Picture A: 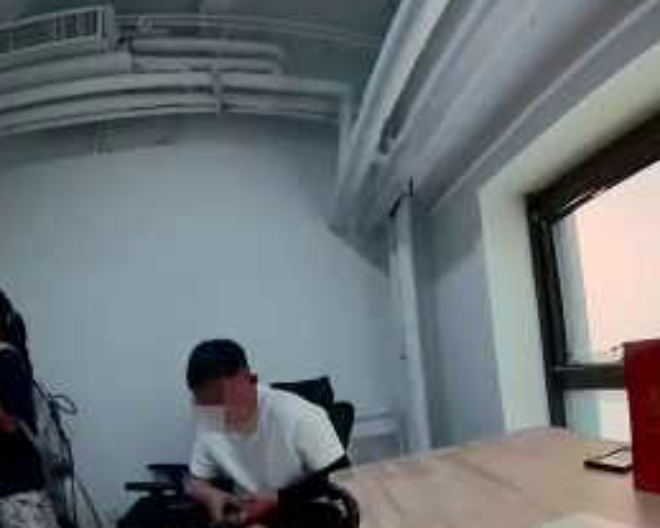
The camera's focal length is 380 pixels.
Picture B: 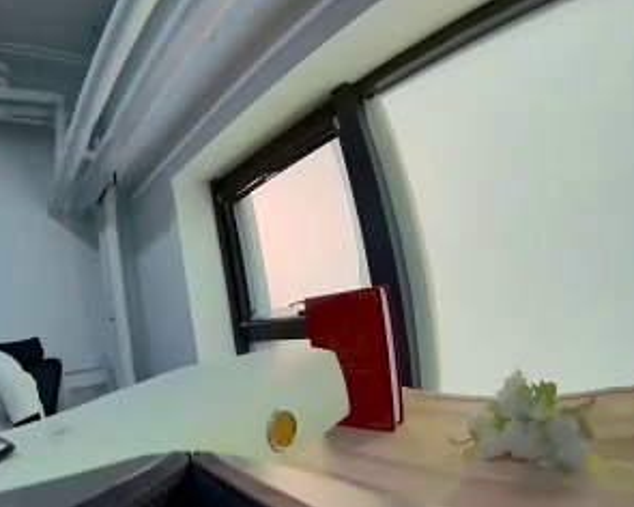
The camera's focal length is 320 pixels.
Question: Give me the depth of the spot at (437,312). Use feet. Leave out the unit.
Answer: 3.9

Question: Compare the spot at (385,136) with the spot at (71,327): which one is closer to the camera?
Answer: spot at (385,136)

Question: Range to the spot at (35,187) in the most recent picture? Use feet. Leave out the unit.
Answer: 6.0

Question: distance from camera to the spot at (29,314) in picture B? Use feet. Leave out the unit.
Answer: 5.2

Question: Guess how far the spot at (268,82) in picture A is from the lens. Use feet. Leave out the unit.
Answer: 8.1

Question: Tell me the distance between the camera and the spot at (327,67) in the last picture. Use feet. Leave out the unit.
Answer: 3.8

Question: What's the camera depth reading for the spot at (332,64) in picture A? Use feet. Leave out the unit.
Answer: 9.2

